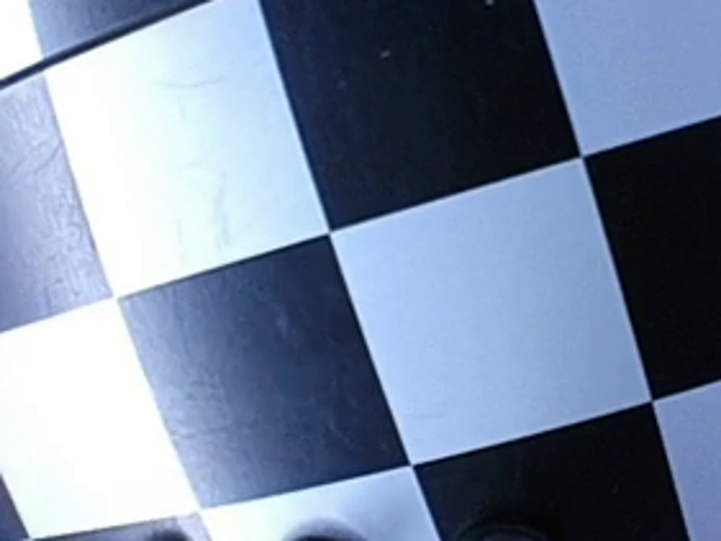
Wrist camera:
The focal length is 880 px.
Range to pixel (593,485) in inches? Answer in a sentence.
I'd estimate 4.2 inches.

Length of the straight line joining pixel (314,293) and pixel (668,473) in inches? Tell me briefly.
2.0 inches or so.

In this picture, how far from the camera is pixel (314,201) in inches? Tell me briefly.
About 4.2 inches from the camera.

Checking: how far is pixel (375,519) from pixel (314,201) in inches? Tell me briefly.
Just about 1.7 inches.

How far away from the viewer does pixel (314,293) sit in inches? Answer in a sentence.
I'd estimate 4.3 inches.

Pixel (668,473) is how far from the camera in inches? Tell me briefly.
Roughly 4.1 inches from the viewpoint.

Estimate the distance between the camera and pixel (375,519). In inches, please. Tell me briefly.
4.5 inches, roughly.

Can you tell how far pixel (432,296) is from the camera in inches? Answer in a sentence.
It's roughly 4.2 inches from the lens.

